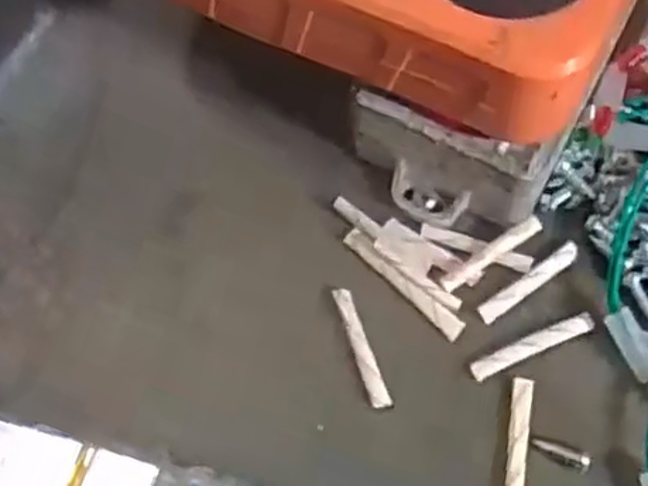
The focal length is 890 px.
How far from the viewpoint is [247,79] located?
0.813 ft

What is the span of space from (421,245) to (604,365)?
55 millimetres

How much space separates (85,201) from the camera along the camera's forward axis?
9.52 inches

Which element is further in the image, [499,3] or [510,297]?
[510,297]

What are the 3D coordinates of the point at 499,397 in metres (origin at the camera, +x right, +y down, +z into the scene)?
(0.043, 0.038, 0.218)

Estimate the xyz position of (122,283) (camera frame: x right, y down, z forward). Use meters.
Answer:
(-0.052, 0.010, 0.232)

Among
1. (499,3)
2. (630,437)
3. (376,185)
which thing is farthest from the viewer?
(376,185)

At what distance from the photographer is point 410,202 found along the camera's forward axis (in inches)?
9.14

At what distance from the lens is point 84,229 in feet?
0.782

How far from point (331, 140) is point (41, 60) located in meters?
0.085

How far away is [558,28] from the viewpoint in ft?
0.577

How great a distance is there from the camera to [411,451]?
0.213 meters

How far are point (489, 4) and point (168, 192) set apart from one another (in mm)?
104

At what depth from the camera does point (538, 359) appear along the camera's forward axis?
0.220 metres

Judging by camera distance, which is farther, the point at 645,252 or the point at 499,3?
the point at 645,252

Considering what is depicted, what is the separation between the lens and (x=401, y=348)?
0.223m

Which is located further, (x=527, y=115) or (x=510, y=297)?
(x=510, y=297)

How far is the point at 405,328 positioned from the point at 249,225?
0.165 ft

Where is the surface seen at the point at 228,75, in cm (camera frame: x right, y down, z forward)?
(-2.7, -4.6, 25.0)

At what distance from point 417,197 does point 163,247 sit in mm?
68

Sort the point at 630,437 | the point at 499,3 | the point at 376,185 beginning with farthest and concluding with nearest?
the point at 376,185 → the point at 630,437 → the point at 499,3

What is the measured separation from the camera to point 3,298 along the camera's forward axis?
0.229m
